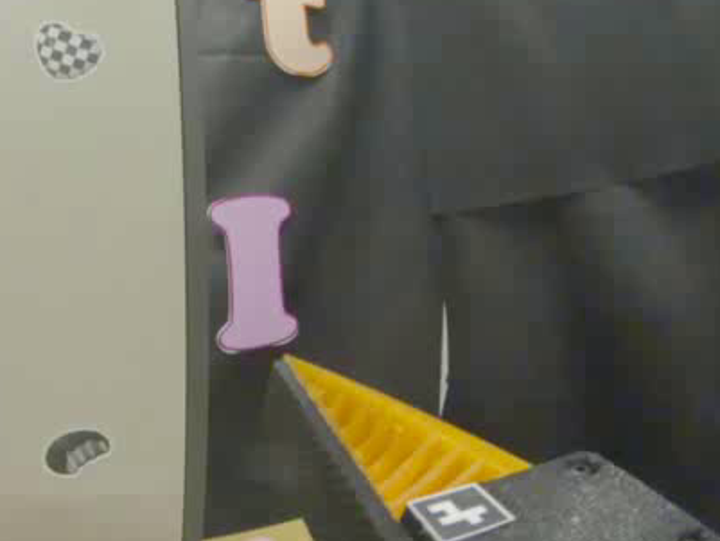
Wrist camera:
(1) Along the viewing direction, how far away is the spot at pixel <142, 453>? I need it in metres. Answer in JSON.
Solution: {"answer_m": 0.371}
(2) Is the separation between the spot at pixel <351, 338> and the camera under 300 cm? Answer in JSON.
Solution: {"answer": true}
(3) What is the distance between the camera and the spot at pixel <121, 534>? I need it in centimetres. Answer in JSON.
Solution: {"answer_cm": 36.5}
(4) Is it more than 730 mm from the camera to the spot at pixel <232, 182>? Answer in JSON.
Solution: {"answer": true}
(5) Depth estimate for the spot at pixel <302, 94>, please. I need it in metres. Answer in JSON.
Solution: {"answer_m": 1.271}
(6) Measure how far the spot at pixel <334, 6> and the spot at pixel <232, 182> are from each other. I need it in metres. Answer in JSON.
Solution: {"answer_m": 0.535}
